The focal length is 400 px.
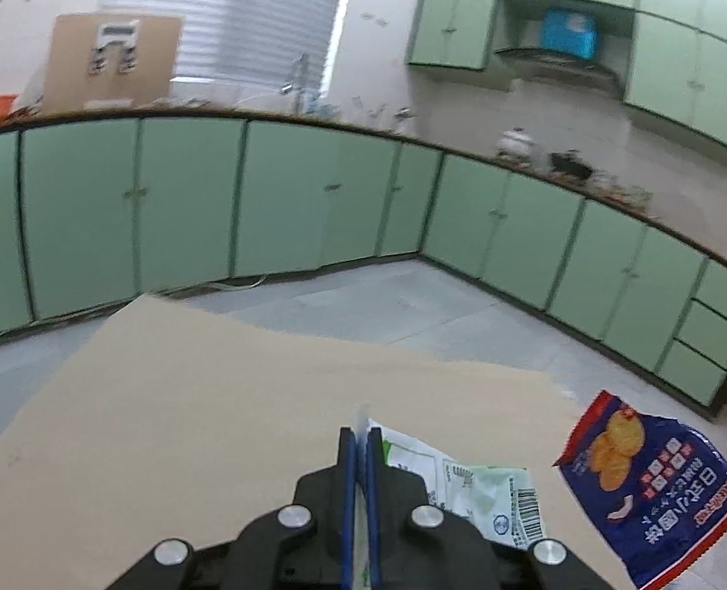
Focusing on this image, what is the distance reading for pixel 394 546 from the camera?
70 mm

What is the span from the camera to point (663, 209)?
75.62 inches

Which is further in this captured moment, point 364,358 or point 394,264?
point 394,264

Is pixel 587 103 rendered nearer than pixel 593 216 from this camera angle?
No

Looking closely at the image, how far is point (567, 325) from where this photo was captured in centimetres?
201.9

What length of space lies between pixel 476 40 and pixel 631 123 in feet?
3.703

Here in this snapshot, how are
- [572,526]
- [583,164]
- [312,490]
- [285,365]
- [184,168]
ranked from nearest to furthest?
[312,490]
[572,526]
[285,365]
[184,168]
[583,164]

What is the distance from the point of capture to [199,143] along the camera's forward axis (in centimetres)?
133.1

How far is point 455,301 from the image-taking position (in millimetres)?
2116

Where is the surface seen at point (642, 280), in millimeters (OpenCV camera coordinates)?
(1436, -123, 1672)

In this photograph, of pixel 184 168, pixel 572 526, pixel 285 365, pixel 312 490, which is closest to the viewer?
pixel 312 490

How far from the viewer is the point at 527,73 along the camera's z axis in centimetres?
227.9

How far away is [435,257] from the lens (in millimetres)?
2600

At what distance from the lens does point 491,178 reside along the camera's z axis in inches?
87.17

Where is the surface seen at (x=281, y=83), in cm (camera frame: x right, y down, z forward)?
(-46.2, -123.9, 201.5)

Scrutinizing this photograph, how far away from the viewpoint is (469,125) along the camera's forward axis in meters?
2.787

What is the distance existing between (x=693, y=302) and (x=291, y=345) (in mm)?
2028

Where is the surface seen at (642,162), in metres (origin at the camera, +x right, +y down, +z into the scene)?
(1.766, -0.919, 1.963)

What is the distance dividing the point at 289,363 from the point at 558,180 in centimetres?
208.4

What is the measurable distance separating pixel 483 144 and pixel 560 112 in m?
0.659

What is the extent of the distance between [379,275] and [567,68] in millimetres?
1728

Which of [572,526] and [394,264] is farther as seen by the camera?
[394,264]

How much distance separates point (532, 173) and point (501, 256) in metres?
0.538
